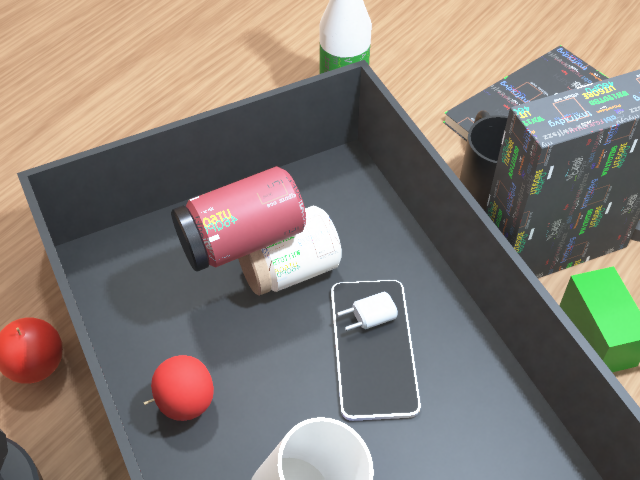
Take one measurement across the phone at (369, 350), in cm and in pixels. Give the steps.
Physical size: about 7.7 cm
Edge pixels: (336, 353), (411, 347)
Size in the image = sqrt((411 - 336)^2 + (353 - 347)^2) = 75 px
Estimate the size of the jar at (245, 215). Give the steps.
Physical size: about 12.3 cm
Edge pixels: (180, 242), (299, 194)
Size in the image = sqrt((299 - 180)^2 + (242 - 194)^2) = 128 px
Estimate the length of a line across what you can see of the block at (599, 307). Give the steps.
Physical size: about 10.7 cm
Edge pixels: (580, 274), (633, 366)
Size in the image = sqrt((633 - 580)^2 + (366 - 274)^2) = 106 px
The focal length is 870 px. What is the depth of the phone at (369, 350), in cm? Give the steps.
Depth = focal length * physical size / size in the image = 870 * 7.7 / 75 = 89.3 cm
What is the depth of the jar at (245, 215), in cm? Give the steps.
Depth = focal length * physical size / size in the image = 870 * 12.3 / 128 = 83.6 cm
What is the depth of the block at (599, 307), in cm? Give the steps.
Depth = focal length * physical size / size in the image = 870 * 10.7 / 106 = 87.8 cm
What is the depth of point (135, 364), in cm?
88.3
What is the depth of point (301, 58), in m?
1.179
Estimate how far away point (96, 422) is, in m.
0.847
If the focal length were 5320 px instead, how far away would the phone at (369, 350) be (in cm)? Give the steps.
Depth = focal length * physical size / size in the image = 5320 * 7.7 / 75 = 546.2 cm
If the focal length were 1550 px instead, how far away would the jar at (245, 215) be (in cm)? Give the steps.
Depth = focal length * physical size / size in the image = 1550 * 12.3 / 128 = 148.9 cm
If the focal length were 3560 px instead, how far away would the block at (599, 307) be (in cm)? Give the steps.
Depth = focal length * physical size / size in the image = 3560 * 10.7 / 106 = 359.4 cm
